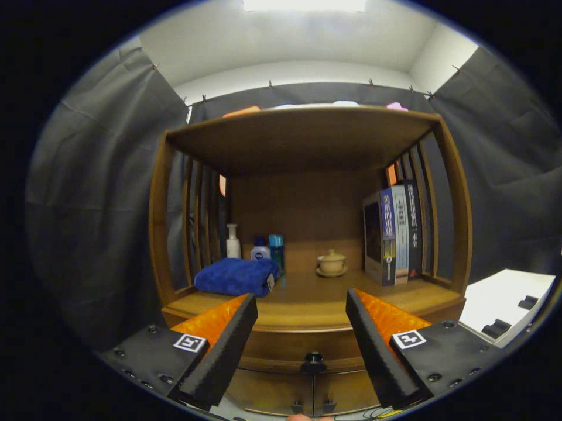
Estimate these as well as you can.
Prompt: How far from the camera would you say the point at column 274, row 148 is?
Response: 0.461m

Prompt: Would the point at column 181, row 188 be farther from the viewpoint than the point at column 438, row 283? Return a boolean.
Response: true

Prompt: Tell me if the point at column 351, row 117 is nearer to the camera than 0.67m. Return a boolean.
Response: true

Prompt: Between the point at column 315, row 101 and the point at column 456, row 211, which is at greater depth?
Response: the point at column 315, row 101

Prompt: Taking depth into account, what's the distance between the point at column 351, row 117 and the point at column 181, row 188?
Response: 1.116m

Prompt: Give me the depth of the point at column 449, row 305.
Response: 0.194m

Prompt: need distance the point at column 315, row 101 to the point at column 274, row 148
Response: 1.040m

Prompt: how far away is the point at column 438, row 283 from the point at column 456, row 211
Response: 0.187m

